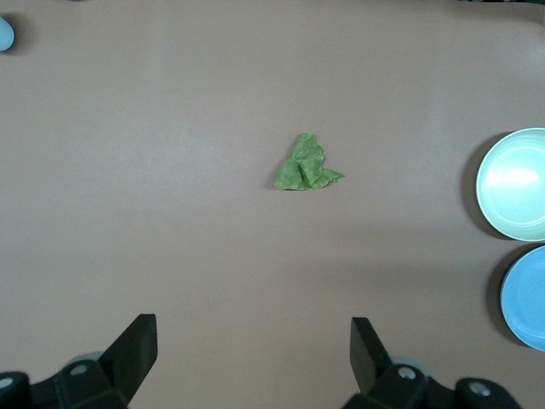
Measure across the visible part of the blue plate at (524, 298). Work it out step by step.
True span ≈ 15.2 cm
Edges: (522, 256), (522, 342)
Span in the image = 342 − 256 = 86 px
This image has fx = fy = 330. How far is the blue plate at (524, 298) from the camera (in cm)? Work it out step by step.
Depth = focal length × true span ÷ span in the image = 330 × 15.2 ÷ 86 = 58.3 cm
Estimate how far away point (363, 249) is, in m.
0.601
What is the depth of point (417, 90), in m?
0.590
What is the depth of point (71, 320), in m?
0.614
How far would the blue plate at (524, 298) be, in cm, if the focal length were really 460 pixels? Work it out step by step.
Depth = focal length × true span ÷ span in the image = 460 × 15.2 ÷ 86 = 81.3 cm
